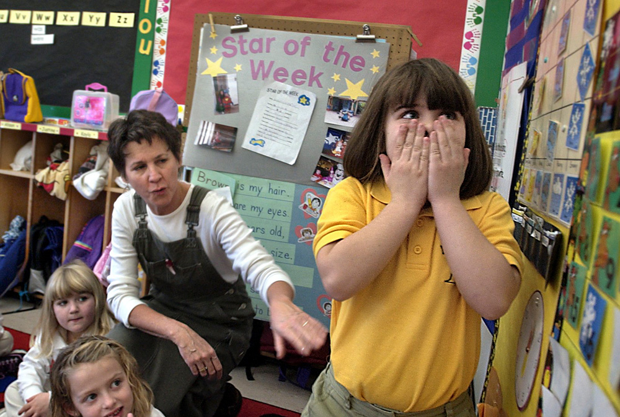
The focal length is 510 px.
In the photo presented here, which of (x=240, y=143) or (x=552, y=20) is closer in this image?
(x=552, y=20)

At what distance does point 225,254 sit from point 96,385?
0.58 meters

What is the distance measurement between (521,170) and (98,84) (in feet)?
10.1

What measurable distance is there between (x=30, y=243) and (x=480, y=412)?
315 centimetres

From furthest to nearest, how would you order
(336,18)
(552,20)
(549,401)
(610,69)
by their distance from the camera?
(336,18)
(552,20)
(549,401)
(610,69)

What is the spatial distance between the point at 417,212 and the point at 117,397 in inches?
41.4

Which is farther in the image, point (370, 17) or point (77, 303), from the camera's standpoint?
point (370, 17)

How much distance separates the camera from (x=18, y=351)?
2.55 metres

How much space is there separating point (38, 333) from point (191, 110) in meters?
1.28

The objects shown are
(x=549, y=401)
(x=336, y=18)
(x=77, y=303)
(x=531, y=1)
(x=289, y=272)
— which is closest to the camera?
(x=549, y=401)

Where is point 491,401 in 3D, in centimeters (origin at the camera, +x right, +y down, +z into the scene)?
(51, 54, 144)

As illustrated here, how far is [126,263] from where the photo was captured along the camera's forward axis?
1824 mm

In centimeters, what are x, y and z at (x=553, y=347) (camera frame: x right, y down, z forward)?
(46, 26, 96)

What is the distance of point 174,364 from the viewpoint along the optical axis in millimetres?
1708

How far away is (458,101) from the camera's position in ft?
3.23

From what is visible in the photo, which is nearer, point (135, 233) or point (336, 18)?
point (135, 233)

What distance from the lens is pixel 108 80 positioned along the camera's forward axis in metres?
3.65

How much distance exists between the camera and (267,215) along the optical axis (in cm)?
258

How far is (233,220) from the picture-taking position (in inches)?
68.2

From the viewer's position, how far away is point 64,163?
3352 millimetres

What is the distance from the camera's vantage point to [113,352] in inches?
60.5

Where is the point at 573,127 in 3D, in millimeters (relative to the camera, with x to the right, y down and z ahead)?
(510, -156, 985)

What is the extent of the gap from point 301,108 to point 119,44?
182 centimetres
